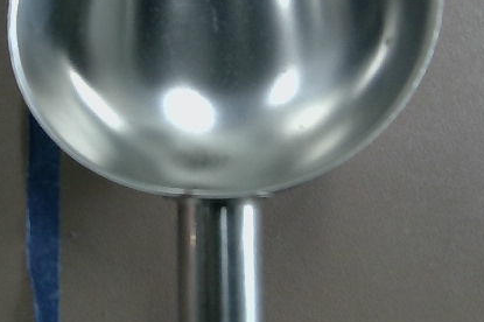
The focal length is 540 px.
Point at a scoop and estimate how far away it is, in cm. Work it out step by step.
Pixel: (224, 21)
Endpoints: (41, 123), (387, 123)
Span in pixels = 387 − 41 = 346 px
True span ≈ 8.5 cm
Distance from the camera = focal length × true span ÷ span in pixels = 540 × 8.5 ÷ 346 = 13.3 cm
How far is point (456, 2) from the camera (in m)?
0.171
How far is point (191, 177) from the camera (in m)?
0.123
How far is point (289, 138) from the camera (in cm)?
13.0
